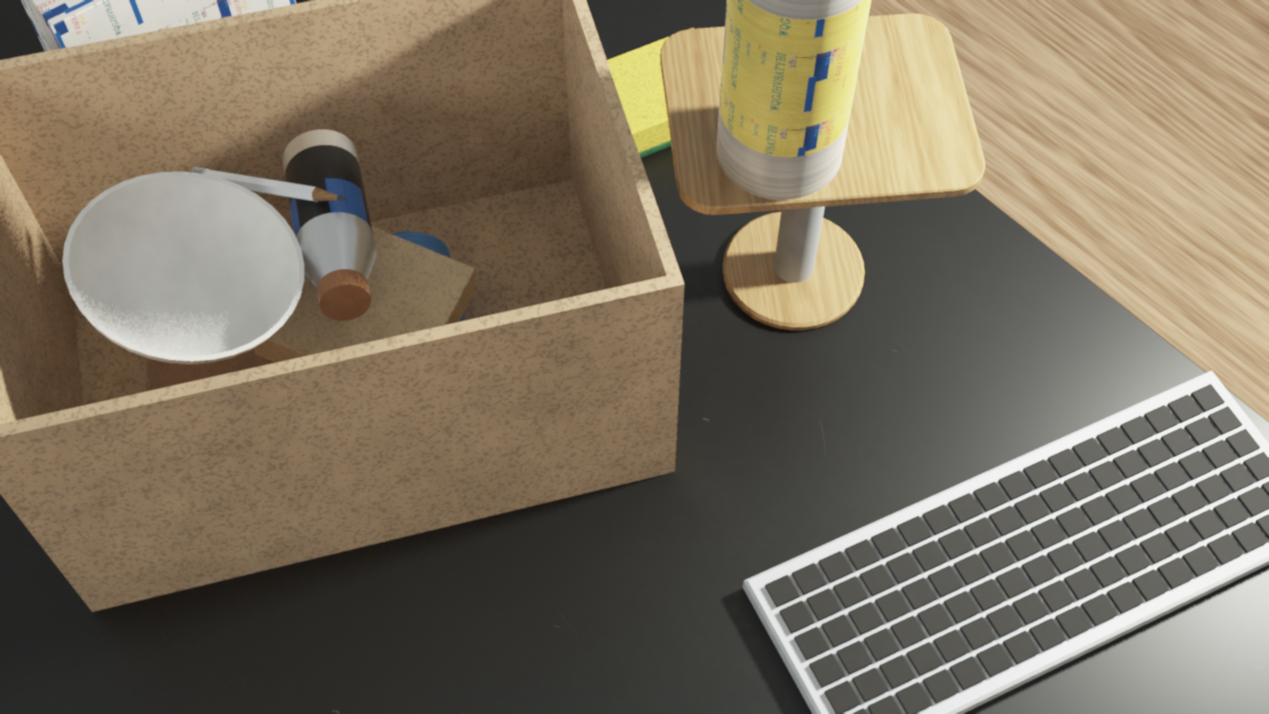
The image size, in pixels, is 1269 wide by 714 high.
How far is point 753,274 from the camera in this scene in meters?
1.09

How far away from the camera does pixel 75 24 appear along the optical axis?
0.94m

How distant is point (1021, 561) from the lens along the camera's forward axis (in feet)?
3.19

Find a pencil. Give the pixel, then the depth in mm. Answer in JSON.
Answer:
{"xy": [273, 186], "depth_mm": 931}

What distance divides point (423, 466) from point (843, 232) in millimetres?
369

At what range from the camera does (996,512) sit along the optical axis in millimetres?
987

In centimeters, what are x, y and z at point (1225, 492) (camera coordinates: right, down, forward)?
(38.1, 8.7, 99.5)

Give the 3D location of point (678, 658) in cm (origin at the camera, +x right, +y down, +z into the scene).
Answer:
(2.7, 18.6, 95.3)

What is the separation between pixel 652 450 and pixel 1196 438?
359mm

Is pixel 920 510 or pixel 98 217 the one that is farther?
pixel 920 510

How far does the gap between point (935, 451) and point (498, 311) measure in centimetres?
31.6

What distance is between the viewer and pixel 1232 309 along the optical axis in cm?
186.0

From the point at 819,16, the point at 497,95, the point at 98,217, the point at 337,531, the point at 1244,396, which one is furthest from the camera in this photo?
the point at 1244,396

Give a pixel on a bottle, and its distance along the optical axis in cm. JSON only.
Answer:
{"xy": [332, 223], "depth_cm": 91.2}

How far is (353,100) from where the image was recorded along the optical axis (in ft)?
3.33

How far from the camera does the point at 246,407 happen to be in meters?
0.82

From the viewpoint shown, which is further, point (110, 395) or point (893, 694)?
point (110, 395)

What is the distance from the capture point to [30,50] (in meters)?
1.22

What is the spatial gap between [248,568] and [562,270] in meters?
0.30
